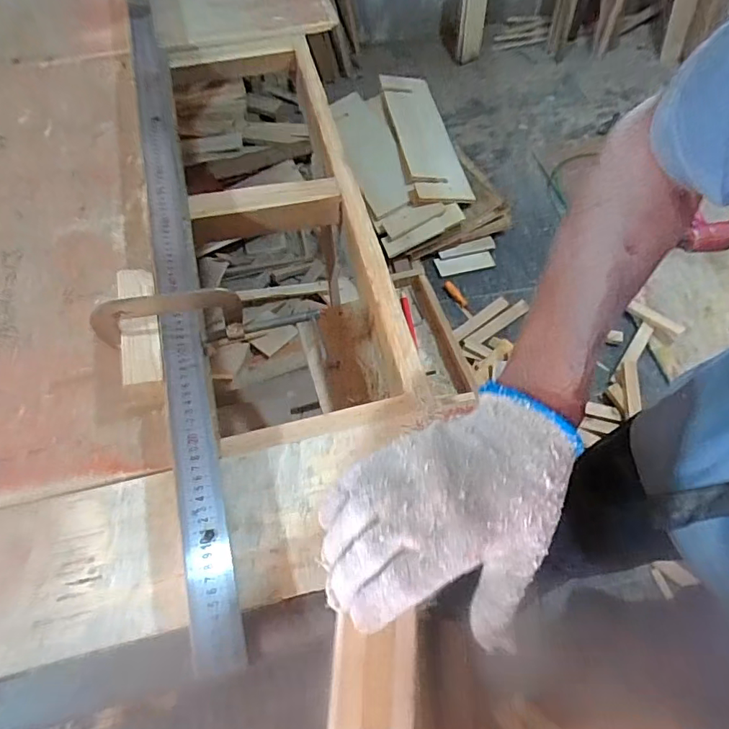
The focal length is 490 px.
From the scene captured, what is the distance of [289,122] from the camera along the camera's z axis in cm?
194.9

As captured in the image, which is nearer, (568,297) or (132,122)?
(568,297)

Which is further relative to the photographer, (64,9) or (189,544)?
(64,9)

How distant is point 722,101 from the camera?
281mm

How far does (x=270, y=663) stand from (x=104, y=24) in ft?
4.113

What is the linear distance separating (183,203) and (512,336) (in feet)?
3.456

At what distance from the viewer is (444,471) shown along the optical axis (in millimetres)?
287

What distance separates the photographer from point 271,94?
203.2 centimetres

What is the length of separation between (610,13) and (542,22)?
263mm

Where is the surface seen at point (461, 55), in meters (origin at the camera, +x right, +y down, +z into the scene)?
(0.397, -1.264, 2.048)

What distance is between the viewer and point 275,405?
1.290 meters

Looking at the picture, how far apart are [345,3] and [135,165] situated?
5.706 ft

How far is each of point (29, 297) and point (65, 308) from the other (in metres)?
0.049

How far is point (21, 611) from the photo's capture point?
16.98 inches

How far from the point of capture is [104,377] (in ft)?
1.816

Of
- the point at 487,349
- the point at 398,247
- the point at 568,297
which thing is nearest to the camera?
the point at 568,297

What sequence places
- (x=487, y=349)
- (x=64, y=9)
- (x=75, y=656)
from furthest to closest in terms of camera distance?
(x=487, y=349), (x=64, y=9), (x=75, y=656)

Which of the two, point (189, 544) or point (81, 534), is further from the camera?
point (81, 534)

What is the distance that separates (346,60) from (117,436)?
2275 millimetres

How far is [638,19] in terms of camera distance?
6.952 feet

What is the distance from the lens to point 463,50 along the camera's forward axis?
203.1cm

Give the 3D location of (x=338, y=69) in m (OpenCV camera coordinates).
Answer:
(-0.117, -1.354, 2.288)

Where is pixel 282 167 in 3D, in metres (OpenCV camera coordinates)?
(-0.298, -0.710, 1.786)
